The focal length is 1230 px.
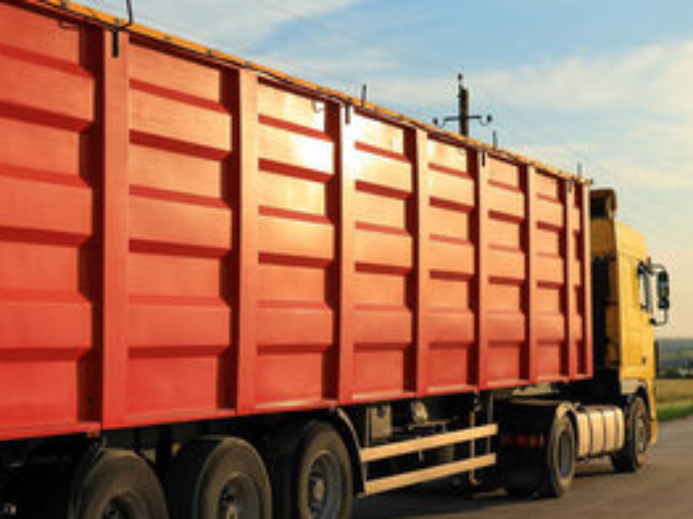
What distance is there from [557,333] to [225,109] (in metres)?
6.94

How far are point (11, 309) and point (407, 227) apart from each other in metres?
4.73

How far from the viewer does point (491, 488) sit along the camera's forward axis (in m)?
13.8

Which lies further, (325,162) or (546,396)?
(546,396)

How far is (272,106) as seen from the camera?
8.66 meters

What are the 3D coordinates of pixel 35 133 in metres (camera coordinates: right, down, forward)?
(-1.68, -0.68, 6.56)

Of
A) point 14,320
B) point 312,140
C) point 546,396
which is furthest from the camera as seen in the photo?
point 546,396

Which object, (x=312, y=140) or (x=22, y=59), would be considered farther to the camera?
(x=312, y=140)

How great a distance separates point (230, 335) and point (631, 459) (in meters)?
9.73

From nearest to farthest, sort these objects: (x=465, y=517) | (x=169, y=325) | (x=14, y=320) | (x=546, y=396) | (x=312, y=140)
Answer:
(x=14, y=320), (x=169, y=325), (x=312, y=140), (x=465, y=517), (x=546, y=396)

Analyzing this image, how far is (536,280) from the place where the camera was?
13.3m

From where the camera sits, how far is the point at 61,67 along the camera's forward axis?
6.75m

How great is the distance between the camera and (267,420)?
895 cm

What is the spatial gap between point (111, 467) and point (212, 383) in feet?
3.82

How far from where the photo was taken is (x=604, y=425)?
50.1 feet

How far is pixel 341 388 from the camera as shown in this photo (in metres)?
9.28

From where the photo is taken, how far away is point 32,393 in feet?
21.1

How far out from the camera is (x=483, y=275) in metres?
11.9

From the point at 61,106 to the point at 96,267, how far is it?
92 cm

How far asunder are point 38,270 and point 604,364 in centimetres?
1065

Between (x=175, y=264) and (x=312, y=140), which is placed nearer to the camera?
(x=175, y=264)

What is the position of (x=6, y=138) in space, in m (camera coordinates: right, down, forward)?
(-1.79, -0.64, 6.37)

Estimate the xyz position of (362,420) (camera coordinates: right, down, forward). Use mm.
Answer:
(126, 1308, 9990)
